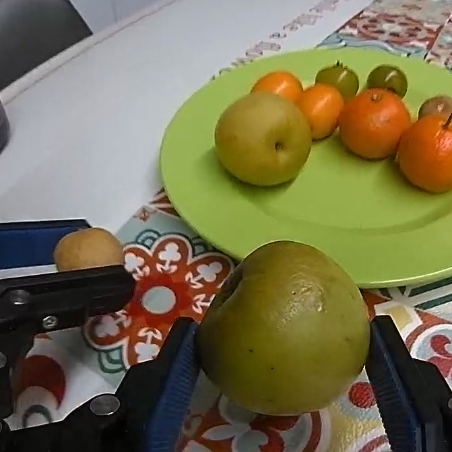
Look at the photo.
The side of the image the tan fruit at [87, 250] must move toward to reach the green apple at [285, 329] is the right.
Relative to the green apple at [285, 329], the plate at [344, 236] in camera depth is farther.
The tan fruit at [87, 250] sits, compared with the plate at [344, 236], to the left in the photo.
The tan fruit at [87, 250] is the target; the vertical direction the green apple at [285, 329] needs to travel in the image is up.
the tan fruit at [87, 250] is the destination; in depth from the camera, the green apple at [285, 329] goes farther
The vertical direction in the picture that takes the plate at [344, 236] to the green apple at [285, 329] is down.
